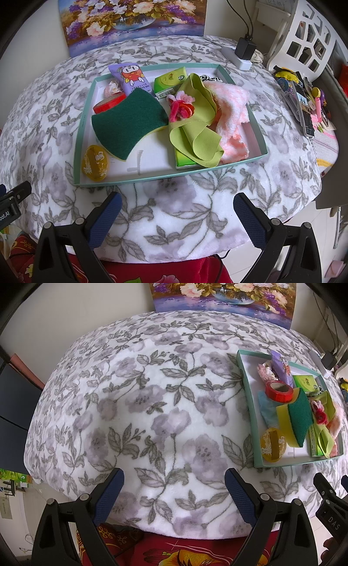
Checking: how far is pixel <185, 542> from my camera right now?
~15.9 cm
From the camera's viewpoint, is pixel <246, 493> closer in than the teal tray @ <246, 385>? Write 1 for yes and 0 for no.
1
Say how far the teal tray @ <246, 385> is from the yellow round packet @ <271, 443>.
~10.9 cm
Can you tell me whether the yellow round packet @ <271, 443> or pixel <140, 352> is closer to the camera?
the yellow round packet @ <271, 443>
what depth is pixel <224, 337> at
~27.3 cm
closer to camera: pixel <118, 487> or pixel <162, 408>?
pixel <118, 487>
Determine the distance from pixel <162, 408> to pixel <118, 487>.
~16.3 cm
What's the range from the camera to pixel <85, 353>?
~36.5 cm
